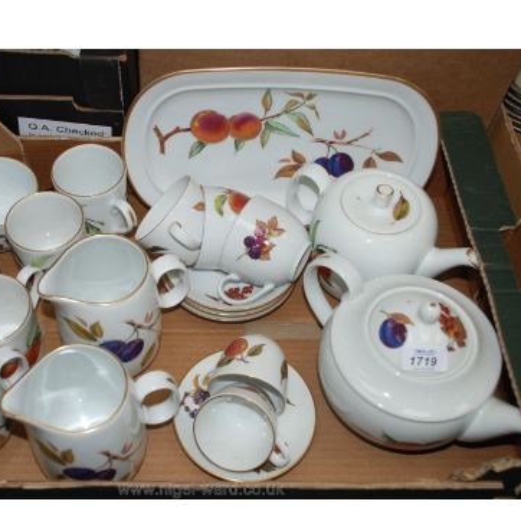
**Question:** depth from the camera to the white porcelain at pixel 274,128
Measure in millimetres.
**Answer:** The camera is 1175 millimetres from the white porcelain at pixel 274,128.

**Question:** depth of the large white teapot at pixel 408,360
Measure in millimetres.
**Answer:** The camera is 952 millimetres from the large white teapot at pixel 408,360.

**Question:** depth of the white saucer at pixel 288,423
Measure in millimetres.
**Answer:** The camera is 1052 millimetres from the white saucer at pixel 288,423.

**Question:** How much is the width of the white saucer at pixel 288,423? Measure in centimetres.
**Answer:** 13.9 centimetres or so.

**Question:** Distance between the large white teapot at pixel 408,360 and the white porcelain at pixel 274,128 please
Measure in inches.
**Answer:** My estimate is 13.6 inches.

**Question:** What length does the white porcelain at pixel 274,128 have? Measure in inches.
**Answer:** I make the white porcelain at pixel 274,128 about 13.6 inches.

